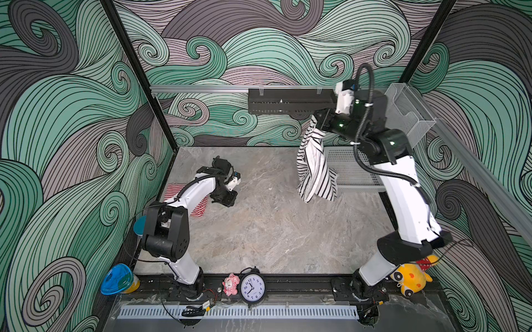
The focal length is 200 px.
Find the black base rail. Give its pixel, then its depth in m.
(275, 282), 0.773 m
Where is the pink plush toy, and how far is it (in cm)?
(230, 284), 72.6 cm
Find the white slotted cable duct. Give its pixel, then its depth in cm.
(162, 312), 70.8 cm
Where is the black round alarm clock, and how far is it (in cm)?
(252, 287), 73.1 cm
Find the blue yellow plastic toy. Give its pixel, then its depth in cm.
(119, 278), 68.9 cm
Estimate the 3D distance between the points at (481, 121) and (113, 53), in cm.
129.0
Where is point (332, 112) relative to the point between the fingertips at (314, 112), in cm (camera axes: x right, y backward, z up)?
2.0, 10.1, -2.6
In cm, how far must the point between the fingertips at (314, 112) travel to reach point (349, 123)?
16.0
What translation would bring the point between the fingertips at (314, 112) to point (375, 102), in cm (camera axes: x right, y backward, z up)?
6.6, 22.7, -3.7
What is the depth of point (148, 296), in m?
0.736
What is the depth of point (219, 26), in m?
0.790
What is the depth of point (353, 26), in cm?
78.6
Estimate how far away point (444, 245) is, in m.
0.411
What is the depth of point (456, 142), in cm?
67.4
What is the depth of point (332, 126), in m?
0.550
